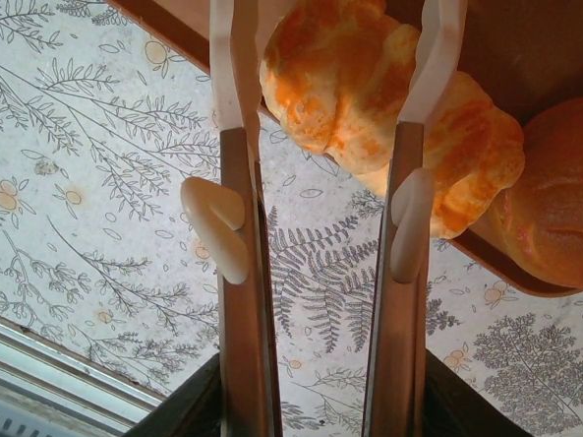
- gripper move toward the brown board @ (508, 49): 8.2 centimeters to the right, 7.1 centimeters up, 11.2 centimeters forward.
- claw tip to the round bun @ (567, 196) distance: 12.4 centimeters.
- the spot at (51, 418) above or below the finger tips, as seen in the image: Below.
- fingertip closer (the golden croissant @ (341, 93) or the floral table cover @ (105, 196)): The golden croissant.
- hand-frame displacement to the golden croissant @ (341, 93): 0.8 centimeters to the right, 5.7 centimeters up, 7.4 centimeters forward.
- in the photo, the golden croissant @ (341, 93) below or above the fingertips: Above.
